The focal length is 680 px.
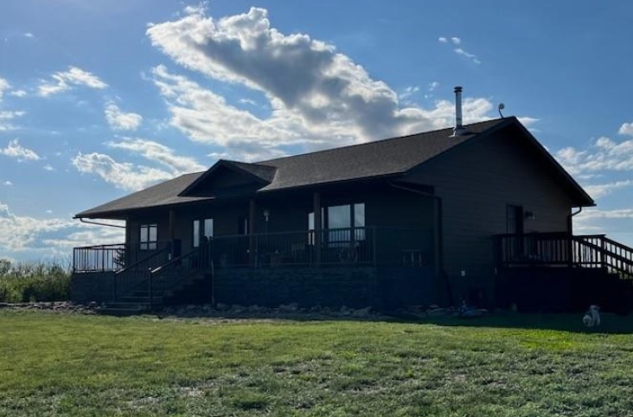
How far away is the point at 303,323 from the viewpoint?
1301cm

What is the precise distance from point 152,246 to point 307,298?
11.0m

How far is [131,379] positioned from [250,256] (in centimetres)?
1392

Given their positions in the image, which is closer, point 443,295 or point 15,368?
point 15,368

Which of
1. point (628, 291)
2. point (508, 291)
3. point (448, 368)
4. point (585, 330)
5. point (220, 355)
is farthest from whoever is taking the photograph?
point (508, 291)

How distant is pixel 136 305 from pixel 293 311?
5.10 meters

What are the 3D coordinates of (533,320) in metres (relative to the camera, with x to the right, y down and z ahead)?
(4.18, 2.15, 12.96)

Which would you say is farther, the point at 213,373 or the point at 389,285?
the point at 389,285

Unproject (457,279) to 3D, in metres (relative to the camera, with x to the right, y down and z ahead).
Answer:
(3.84, 1.94, 18.35)

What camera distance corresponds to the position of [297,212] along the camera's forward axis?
2174 cm

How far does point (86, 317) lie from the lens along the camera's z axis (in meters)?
17.8

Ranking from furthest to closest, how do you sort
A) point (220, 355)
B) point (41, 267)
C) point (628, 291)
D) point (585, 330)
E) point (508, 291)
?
point (41, 267), point (508, 291), point (628, 291), point (585, 330), point (220, 355)

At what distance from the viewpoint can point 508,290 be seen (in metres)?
17.8

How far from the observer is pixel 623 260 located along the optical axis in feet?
50.1

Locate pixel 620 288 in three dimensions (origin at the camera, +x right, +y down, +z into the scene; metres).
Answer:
(6.79, 1.79, 15.05)

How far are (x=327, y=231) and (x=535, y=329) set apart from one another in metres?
7.89

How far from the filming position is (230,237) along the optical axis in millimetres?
20754

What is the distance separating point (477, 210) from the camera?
19582mm

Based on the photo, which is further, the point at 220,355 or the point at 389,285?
the point at 389,285

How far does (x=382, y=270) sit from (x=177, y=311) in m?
6.00

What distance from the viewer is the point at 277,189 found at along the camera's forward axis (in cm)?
1969

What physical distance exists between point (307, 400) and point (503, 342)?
13.3ft

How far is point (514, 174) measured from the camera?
21.4 meters
